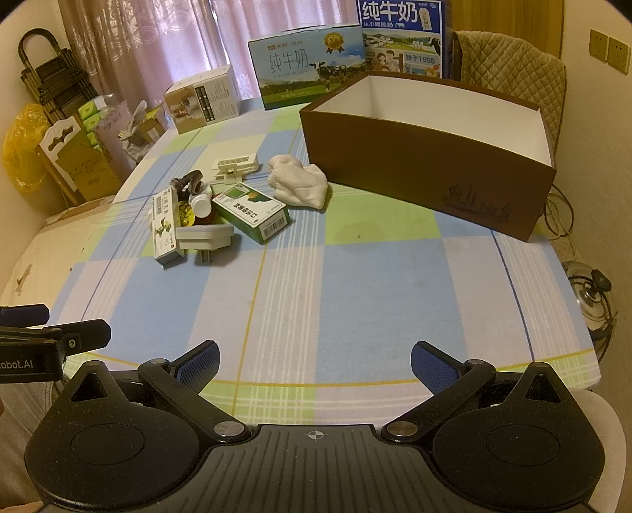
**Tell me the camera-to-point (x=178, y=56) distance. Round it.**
122 centimetres

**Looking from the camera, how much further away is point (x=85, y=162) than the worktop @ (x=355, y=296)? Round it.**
67 centimetres

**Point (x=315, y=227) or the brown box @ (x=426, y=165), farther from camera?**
point (x=315, y=227)

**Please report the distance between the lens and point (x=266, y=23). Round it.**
113 centimetres

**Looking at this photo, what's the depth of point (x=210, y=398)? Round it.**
26 centimetres

